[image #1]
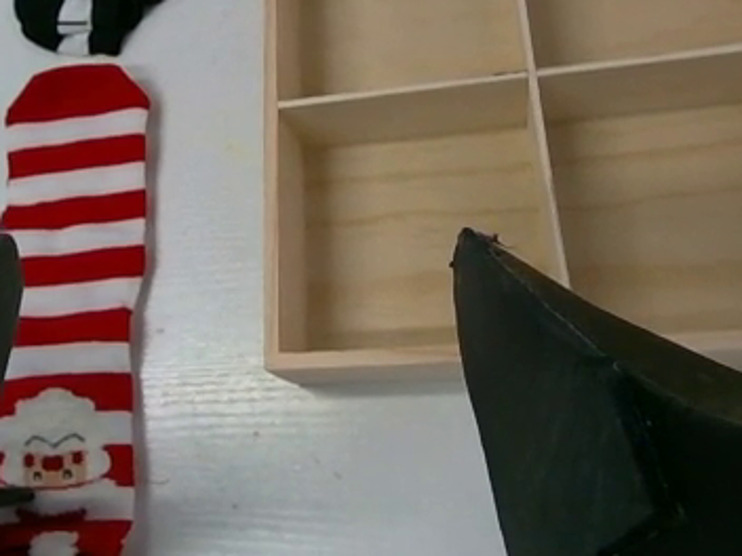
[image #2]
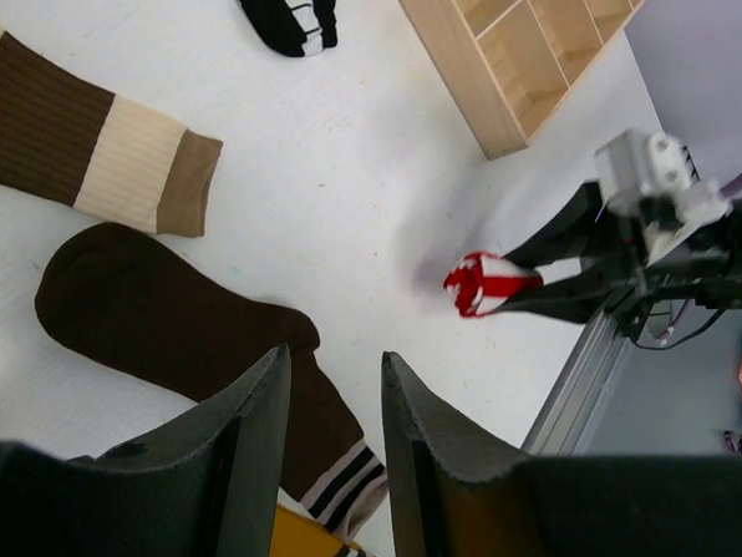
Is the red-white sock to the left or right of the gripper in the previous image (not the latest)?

left

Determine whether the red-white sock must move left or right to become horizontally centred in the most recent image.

left

